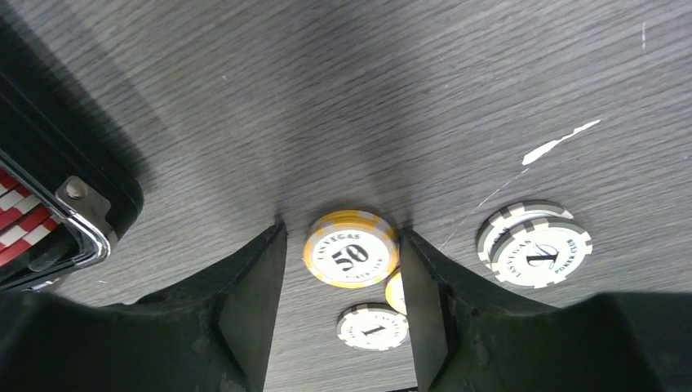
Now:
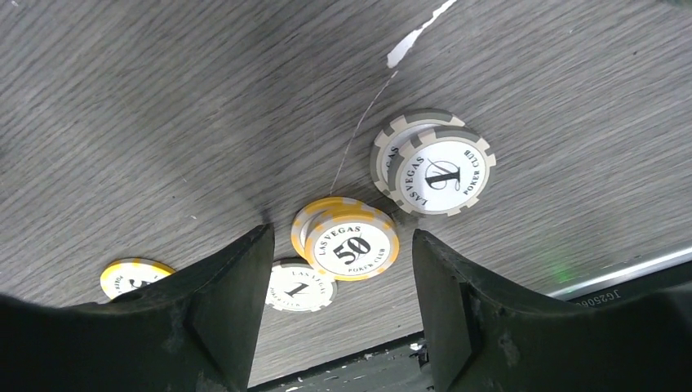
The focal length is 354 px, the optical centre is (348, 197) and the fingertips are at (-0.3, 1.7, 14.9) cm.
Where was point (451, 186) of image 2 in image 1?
[546, 265]
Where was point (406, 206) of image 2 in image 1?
[501, 276]
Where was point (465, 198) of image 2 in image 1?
[554, 276]
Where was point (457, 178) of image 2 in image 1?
[553, 259]
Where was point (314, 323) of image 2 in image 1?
[375, 359]
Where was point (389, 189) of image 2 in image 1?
[491, 260]
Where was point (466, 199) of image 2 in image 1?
[555, 277]
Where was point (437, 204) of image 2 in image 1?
[529, 278]
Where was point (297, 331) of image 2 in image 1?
[356, 365]
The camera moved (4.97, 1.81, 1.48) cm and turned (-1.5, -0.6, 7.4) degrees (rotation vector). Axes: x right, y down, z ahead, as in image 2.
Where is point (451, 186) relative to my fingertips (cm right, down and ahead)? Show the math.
Match in image 1: (546, 265)
Lens distortion: small
Without the rotation = (546, 265) rotated by (1.5, 0.6, -7.4) degrees = (557, 230)
Parallax in x = 557 − 451 = 106 px
Pixels from centre = 557 − 348 = 209 px
Depth = (focal length × move right − pixels from centre × move ahead) ÷ parallax = (354 × 4.97 − 209 × 1.48) ÷ 106 = (1759.38 − 309.32) ÷ 106 = 1450.06 ÷ 106 = 13.7 cm
Right of the camera = (x − centre x) × depth ÷ focal length = (451 − 348) × 13.7 ÷ 354 = 4.0 cm
Down from the camera = (y − centre y) × depth ÷ focal length = (186 − 197) × 13.7 ÷ 354 = -0.4 cm
From the fingertips = (right, down, depth) − fingertips = (4.0, -0.4, 13.7) − (-0.3, 1.7, 14.9) = (4.3, -2.1, -1.2) cm
Between the fingers? no
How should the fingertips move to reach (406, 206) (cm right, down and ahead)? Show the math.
Match in image 1: (501, 276)
Lens distortion: small
Without the rotation = (501, 276) rotated by (1.5, 0.6, -7.4) degrees = (513, 246)
Parallax in x = 513 − 406 = 107 px
Pixels from centre = 513 − 348 = 165 px
Depth = (focal length × move right − pixels from centre × move ahead) ÷ parallax = (354 × 4.97 − 165 × 1.48) ÷ 107 = (1759.38 − 244.2) ÷ 107 = 1515.18 ÷ 107 = 14.2 cm
Right of the camera = (x − centre x) × depth ÷ focal length = (406 − 348) × 14.2 ÷ 354 = 2.3 cm
Down from the camera = (y − centre y) × depth ÷ focal length = (206 − 197) × 14.2 ÷ 354 = 0.4 cm
From the fingertips = (right, down, depth) − fingertips = (2.3, 0.4, 14.2) − (-0.3, 1.7, 14.9) = (2.6, -1.3, -0.7) cm
Between the fingers? maybe
